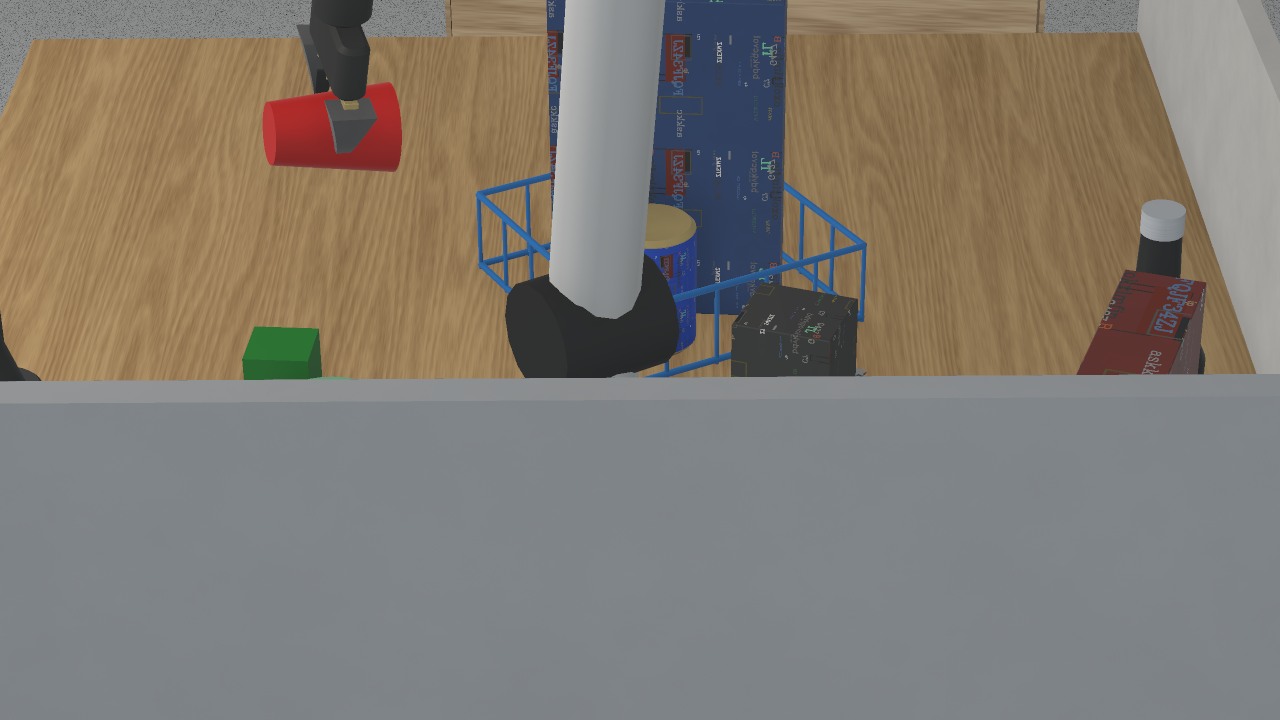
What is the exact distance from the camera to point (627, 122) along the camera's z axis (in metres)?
2.151

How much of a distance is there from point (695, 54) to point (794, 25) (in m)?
1.369

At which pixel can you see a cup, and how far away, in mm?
(312,135), 2578 mm

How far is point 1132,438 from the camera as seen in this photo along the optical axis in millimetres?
1394

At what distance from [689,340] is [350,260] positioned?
33.6 centimetres

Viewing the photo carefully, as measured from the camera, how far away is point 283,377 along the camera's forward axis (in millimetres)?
2413

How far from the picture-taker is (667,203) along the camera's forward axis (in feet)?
8.273

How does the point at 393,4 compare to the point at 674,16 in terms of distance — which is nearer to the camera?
the point at 674,16

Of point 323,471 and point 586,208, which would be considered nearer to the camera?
point 323,471

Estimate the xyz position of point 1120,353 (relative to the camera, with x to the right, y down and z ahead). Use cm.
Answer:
(31.0, -0.4, 195.9)

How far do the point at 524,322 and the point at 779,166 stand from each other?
32.1cm

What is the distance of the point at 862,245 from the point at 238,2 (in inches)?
111.15

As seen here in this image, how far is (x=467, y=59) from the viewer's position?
118.91 inches

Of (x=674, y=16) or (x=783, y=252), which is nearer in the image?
(x=674, y=16)

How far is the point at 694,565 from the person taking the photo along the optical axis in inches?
56.28

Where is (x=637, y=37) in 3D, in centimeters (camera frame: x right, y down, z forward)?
(-0.2, -22.4, 211.0)

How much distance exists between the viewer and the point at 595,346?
2.250 metres

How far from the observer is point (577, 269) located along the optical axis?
2.228m
